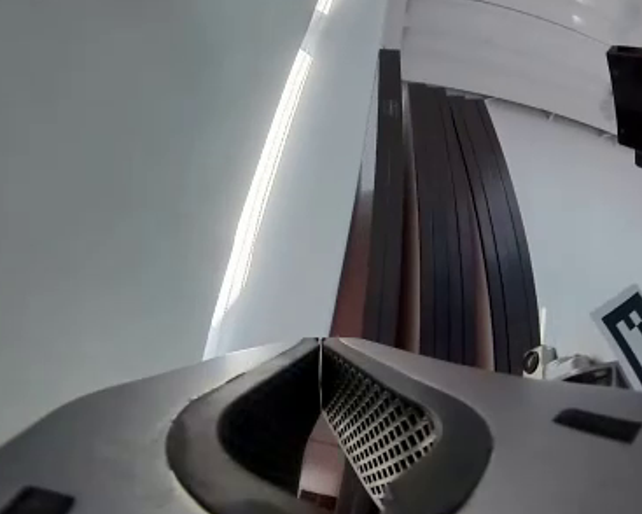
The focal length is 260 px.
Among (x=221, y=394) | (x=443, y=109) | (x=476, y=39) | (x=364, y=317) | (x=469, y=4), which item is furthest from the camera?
(x=476, y=39)

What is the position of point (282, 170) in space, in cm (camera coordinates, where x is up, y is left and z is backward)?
(16.7, 7.5, -48.7)

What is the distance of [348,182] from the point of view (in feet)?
1.550

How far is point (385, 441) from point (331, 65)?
0.691 metres

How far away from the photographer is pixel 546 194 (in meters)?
1.612

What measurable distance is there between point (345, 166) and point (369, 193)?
0.259 ft

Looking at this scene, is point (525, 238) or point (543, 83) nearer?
point (525, 238)

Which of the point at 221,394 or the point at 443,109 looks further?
the point at 443,109

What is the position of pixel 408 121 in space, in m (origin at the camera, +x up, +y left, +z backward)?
(0.385, -0.257, -0.676)

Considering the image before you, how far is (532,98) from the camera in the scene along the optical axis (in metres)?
1.612

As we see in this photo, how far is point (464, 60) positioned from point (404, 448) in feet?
7.778

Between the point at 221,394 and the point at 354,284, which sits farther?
the point at 354,284

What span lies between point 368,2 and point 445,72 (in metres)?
1.554

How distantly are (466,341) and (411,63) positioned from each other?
2.117 m

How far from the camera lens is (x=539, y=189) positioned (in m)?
1.623

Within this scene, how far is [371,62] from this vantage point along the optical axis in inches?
20.82

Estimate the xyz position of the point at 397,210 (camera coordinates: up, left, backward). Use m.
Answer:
(0.091, -0.155, -0.513)

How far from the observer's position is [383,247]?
1.630 feet

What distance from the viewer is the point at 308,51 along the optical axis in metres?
0.548

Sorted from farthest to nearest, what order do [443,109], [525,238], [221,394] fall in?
[443,109] > [525,238] > [221,394]

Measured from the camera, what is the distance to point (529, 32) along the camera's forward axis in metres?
1.120

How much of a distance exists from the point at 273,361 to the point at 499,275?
26.11 inches

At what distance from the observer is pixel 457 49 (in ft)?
4.796
